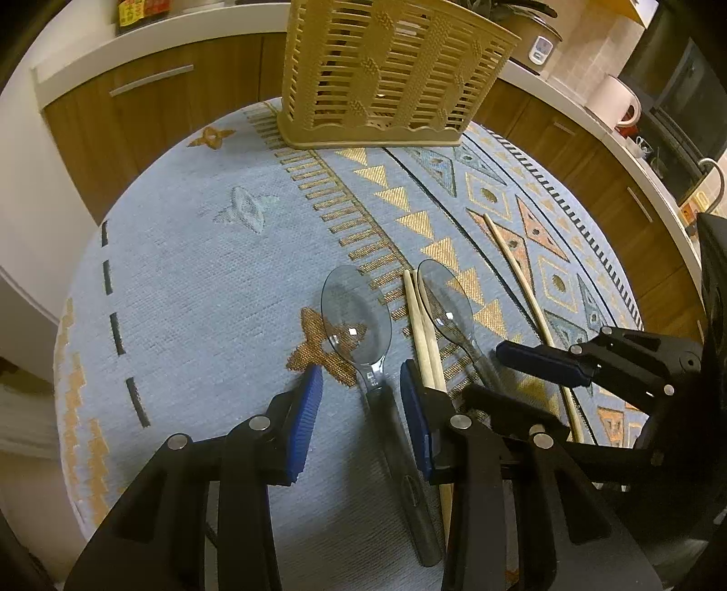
Of the two, point (234, 465) and point (308, 472), which one is farther back? Answer in a sentence.

That would be point (308, 472).

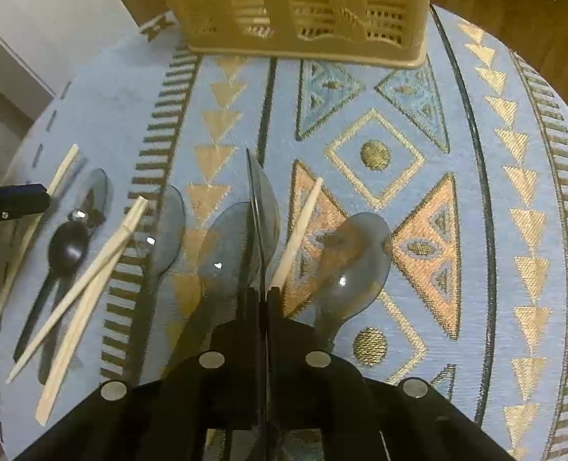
Of the two, point (397, 84) and point (479, 419), which one is farther back? Answer in a sentence.

That would be point (397, 84).

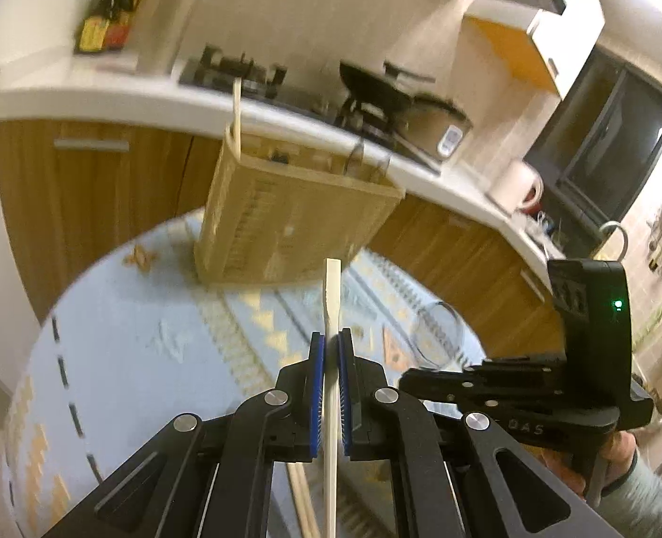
Of the two, point (186, 106) and point (491, 209), which one is farther back? Answer in a sentence.

That would be point (491, 209).

